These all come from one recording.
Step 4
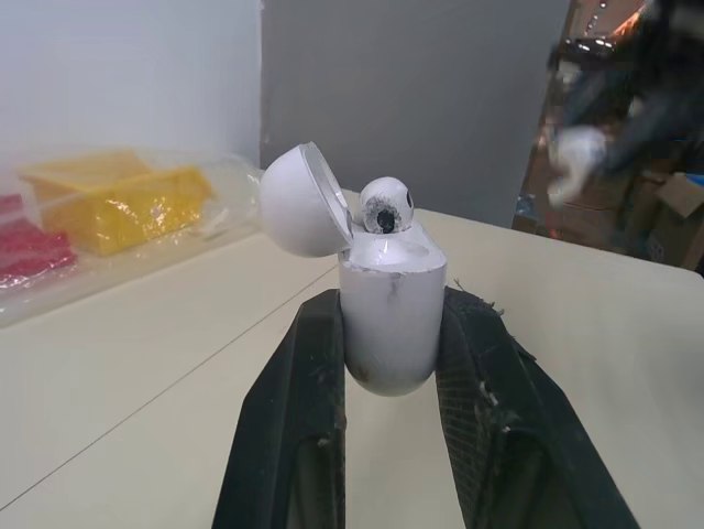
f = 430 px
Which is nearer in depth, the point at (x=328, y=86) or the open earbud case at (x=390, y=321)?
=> The open earbud case at (x=390, y=321)
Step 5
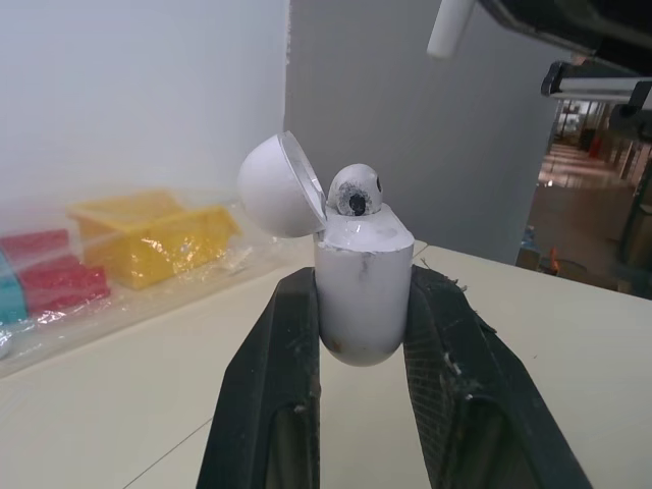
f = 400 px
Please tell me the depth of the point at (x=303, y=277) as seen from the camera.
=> 86 mm
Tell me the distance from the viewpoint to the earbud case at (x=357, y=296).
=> 77 mm
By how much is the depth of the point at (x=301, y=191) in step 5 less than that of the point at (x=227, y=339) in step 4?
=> 269 mm
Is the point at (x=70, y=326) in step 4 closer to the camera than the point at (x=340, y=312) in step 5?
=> No
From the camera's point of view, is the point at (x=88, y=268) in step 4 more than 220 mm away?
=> Yes
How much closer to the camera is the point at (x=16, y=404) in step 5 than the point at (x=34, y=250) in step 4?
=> 104 mm
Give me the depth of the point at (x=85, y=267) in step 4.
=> 399 mm
